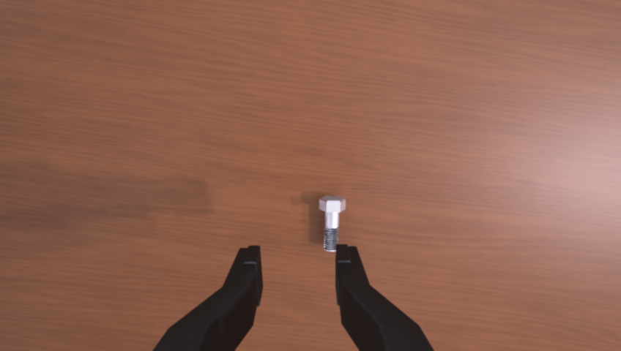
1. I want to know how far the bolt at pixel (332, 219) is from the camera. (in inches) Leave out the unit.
9.5
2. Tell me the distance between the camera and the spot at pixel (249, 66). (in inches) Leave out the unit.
9.2
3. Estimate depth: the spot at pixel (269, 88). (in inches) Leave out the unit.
9.3
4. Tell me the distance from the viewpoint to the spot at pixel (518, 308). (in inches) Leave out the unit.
10.7
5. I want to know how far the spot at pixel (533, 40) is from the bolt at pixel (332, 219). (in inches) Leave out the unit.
7.0
